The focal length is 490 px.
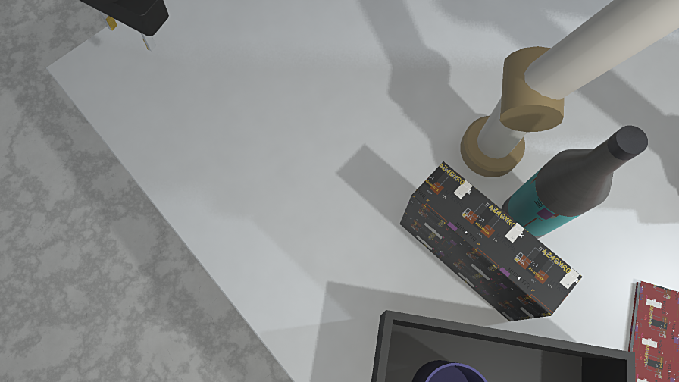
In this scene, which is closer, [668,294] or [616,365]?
[616,365]

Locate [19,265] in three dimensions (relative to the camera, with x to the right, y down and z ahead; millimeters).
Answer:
(-1057, 247, 1605)

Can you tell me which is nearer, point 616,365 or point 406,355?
point 616,365

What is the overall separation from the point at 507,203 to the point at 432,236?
0.465 feet

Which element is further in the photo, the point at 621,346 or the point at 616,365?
the point at 621,346

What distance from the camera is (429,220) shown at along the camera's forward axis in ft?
2.075

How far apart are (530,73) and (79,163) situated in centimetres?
161.5

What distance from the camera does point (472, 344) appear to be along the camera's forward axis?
699 millimetres

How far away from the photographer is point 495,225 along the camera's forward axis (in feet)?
1.952

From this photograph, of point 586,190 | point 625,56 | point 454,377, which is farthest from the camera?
point 454,377

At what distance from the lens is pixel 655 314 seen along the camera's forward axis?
2.288 feet

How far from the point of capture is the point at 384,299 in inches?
28.47

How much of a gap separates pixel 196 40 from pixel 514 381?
75.5 centimetres

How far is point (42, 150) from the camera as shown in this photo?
1728 mm

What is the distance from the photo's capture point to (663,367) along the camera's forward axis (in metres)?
0.676

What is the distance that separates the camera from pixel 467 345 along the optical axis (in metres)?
0.698

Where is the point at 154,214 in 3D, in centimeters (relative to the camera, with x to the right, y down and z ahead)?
(-62.8, 8.1, 164.8)

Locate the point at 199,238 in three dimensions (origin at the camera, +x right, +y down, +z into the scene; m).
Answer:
(-0.218, 0.074, 0.757)

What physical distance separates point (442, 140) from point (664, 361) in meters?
0.445

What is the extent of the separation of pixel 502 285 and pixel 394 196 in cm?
22.8

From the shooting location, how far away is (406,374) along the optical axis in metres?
0.689

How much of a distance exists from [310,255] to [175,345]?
0.983 m

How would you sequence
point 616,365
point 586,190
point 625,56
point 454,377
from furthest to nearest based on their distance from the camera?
point 454,377
point 616,365
point 586,190
point 625,56
